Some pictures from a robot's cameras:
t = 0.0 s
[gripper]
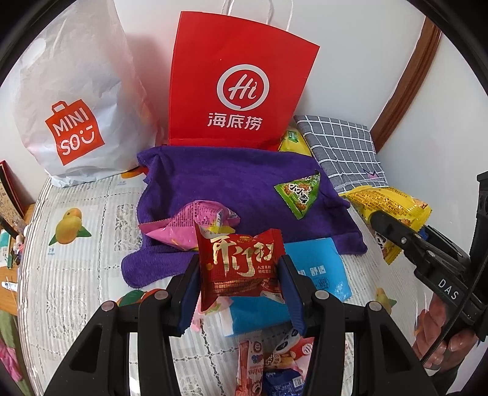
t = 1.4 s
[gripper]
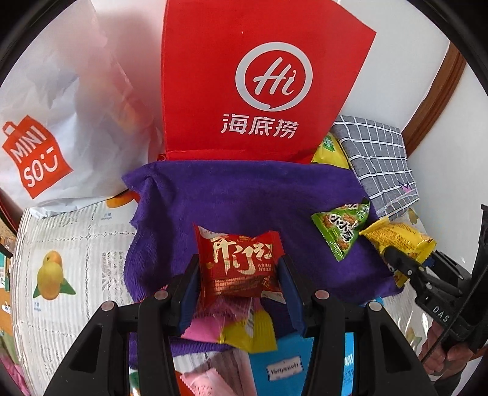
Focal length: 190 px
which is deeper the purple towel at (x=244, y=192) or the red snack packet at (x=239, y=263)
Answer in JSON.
{"result": "purple towel"}
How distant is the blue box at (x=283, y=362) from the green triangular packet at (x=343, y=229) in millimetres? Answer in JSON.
{"result_mm": 183}
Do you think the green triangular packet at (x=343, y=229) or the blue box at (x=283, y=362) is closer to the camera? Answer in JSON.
{"result": "blue box"}
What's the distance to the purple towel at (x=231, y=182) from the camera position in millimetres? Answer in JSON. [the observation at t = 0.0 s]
{"result_mm": 328}
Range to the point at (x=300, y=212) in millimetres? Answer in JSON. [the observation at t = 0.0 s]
{"result_mm": 314}
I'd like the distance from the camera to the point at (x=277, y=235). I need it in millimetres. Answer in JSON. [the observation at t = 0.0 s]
{"result_mm": 126}
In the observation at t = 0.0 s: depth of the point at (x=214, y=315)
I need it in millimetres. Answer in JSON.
{"result_mm": 193}
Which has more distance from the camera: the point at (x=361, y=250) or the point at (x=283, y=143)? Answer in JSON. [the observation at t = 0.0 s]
{"result": "point at (x=283, y=143)"}
